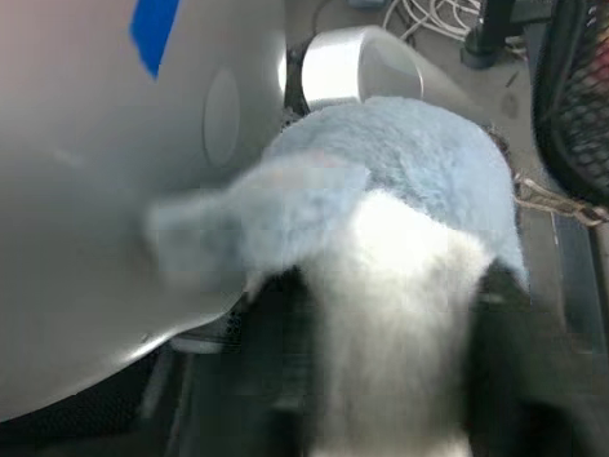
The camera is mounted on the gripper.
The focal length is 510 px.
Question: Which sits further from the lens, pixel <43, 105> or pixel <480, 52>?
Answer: Pixel <480, 52> is more distant.

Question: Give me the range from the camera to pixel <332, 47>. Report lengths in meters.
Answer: Its depth is about 0.324 meters.

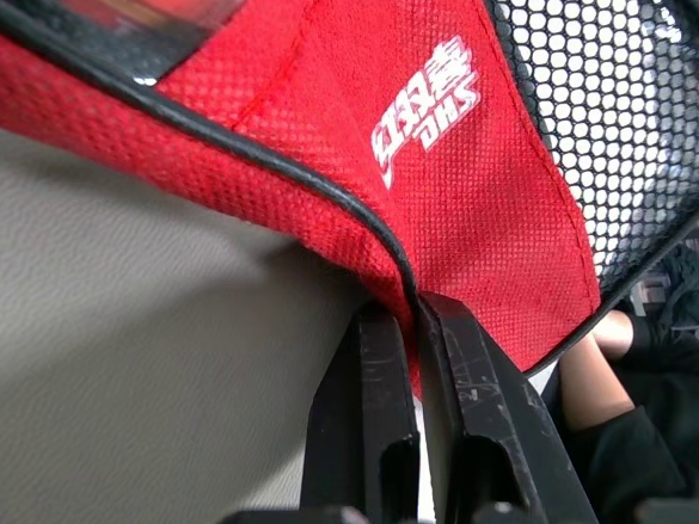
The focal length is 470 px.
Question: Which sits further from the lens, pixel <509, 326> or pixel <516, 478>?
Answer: Pixel <509, 326> is more distant.

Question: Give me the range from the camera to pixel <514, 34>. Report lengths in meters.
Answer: Its depth is about 0.107 meters.

